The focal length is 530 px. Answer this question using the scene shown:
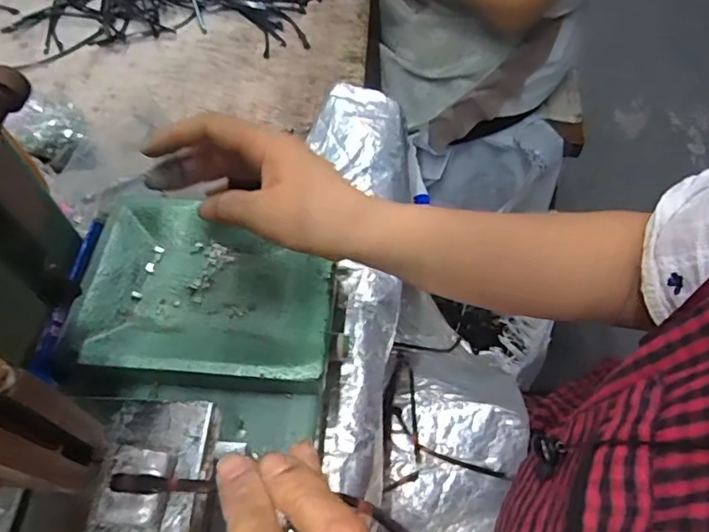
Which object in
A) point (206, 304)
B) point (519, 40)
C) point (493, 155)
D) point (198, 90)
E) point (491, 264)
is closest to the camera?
point (491, 264)

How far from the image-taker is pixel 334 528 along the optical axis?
0.529 feet

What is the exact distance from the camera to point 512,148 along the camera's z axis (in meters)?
0.946

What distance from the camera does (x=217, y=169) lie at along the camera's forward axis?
350mm

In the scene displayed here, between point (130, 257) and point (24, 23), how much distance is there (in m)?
0.470

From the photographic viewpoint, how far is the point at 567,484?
284mm

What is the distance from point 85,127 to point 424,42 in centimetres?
51.9

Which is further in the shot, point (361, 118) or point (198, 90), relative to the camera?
point (198, 90)

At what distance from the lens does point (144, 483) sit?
0.208 meters

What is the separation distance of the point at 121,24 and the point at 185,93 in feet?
0.542

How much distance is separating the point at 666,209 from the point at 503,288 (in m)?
0.112

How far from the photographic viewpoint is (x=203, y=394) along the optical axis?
0.376m

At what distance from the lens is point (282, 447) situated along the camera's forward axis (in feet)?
1.174

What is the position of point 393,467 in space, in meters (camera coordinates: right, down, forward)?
(0.037, 0.190, 0.499)

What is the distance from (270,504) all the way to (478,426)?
1.193 feet

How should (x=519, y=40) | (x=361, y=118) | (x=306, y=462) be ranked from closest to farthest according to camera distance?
(x=306, y=462) → (x=361, y=118) → (x=519, y=40)

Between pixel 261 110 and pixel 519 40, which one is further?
pixel 519 40

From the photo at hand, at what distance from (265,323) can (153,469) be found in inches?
7.23

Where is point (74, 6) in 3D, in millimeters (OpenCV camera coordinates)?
(-376, -349, 709)

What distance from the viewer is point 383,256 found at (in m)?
0.327

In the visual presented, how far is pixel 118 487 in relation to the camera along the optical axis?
8.19 inches

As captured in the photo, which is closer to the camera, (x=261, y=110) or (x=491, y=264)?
(x=491, y=264)

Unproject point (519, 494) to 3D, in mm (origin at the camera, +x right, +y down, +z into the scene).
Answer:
(107, 149, 343)
